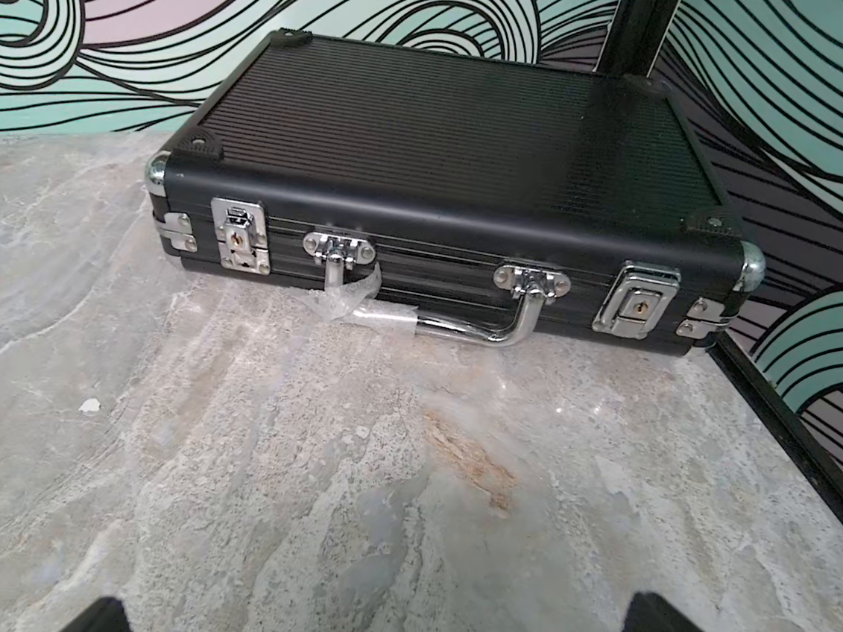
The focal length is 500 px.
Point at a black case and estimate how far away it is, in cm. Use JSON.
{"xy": [448, 143], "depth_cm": 28.3}
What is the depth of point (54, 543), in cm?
18.3
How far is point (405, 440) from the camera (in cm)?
22.7
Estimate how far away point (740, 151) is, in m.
0.347
